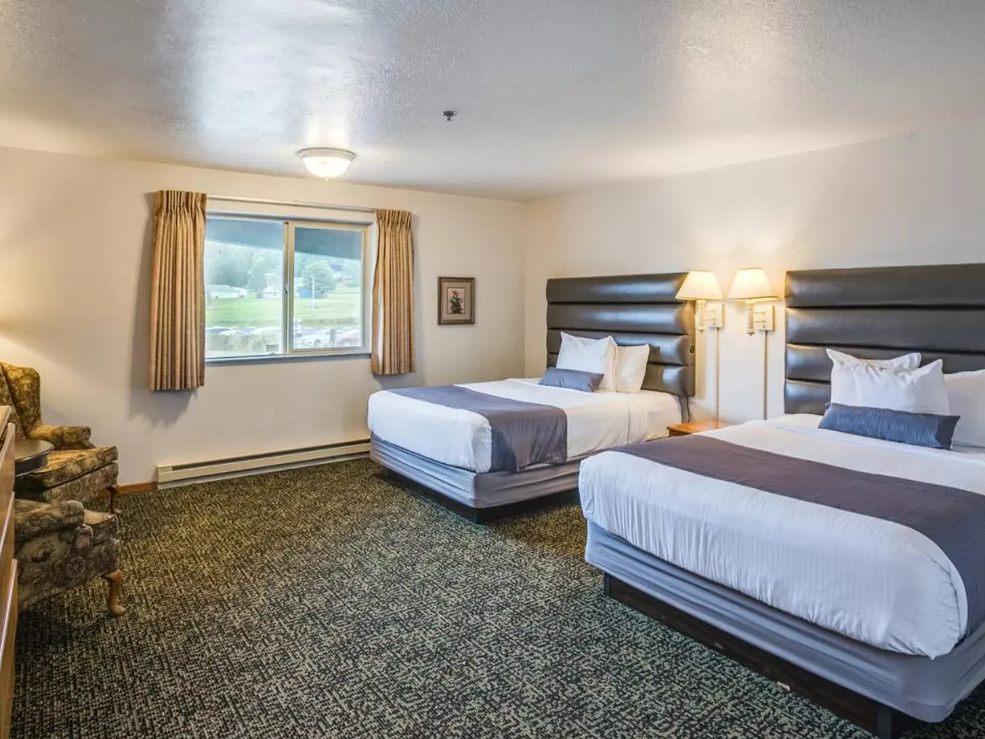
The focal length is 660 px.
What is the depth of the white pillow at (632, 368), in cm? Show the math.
Opposite edges: (632, 345), (632, 393)
True size ≈ 38.9 cm
Size in pixels = 393 - 345 = 48 px
Distance from the camera = focal length · true size / size in pixels = 660 · 38.9 / 48 = 534.9 cm
